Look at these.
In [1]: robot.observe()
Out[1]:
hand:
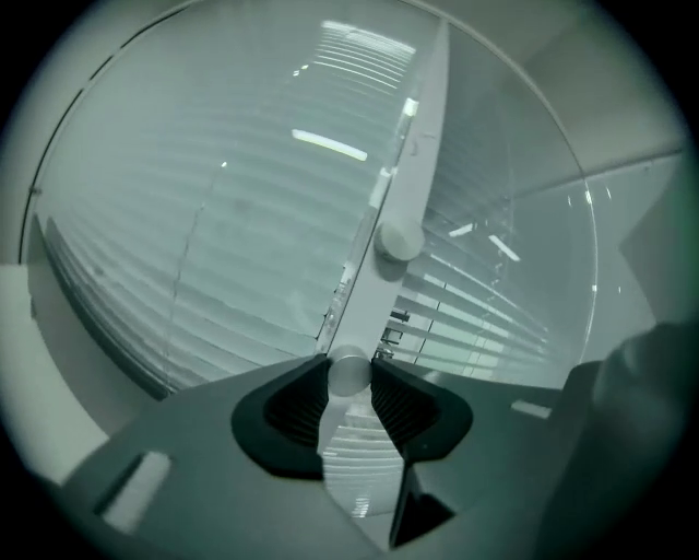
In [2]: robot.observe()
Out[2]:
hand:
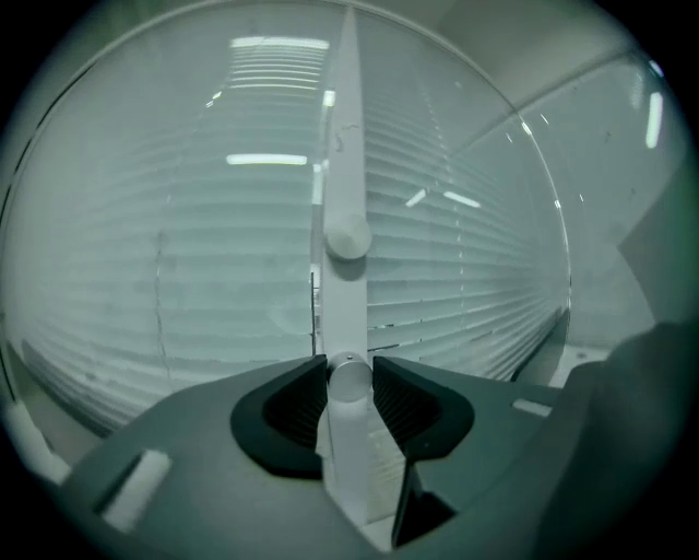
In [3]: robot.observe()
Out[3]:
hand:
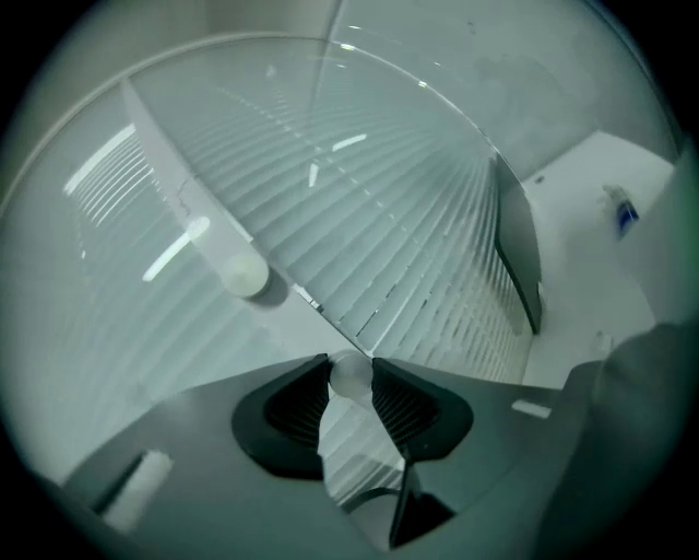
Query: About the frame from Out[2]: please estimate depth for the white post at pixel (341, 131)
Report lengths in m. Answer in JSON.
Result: {"value_m": 0.116}
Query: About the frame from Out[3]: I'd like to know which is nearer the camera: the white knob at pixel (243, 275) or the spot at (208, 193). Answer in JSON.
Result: {"value": "white knob at pixel (243, 275)"}
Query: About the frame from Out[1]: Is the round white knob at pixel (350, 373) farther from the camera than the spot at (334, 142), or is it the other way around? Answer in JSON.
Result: {"value": "spot at (334, 142)"}
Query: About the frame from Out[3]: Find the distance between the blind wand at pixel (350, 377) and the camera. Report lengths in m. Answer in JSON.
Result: {"value_m": 0.100}
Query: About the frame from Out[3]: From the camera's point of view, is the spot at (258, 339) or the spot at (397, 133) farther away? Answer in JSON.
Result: {"value": "spot at (397, 133)"}
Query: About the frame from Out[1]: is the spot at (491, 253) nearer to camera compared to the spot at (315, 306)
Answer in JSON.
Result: {"value": false}
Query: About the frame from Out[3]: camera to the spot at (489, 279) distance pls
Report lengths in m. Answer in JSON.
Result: {"value_m": 0.227}
